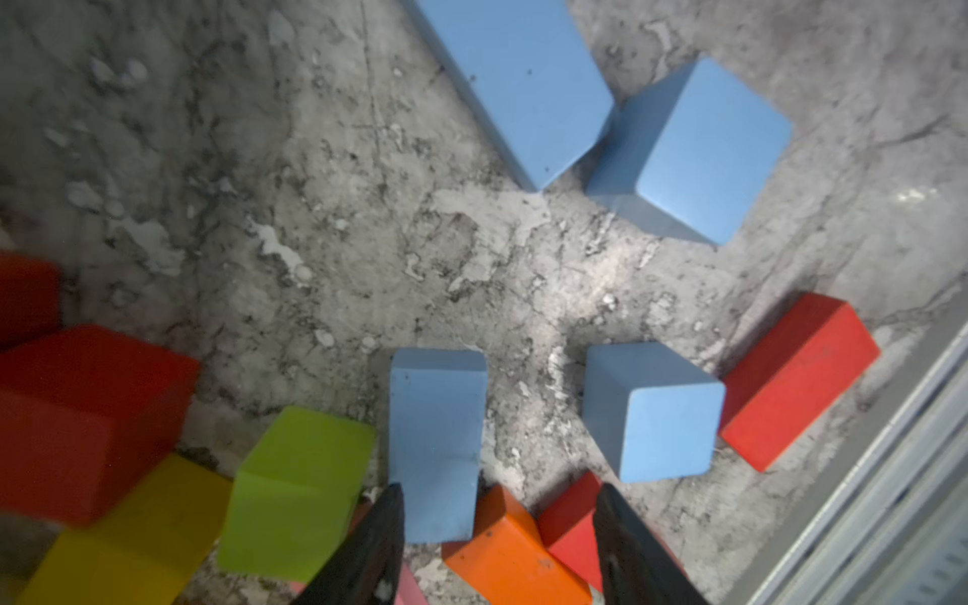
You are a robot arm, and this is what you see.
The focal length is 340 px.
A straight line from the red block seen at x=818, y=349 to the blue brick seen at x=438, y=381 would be 12.6 cm long.
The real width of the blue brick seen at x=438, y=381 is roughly 2.7 cm.
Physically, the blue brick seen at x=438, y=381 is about 6.0 cm in length.
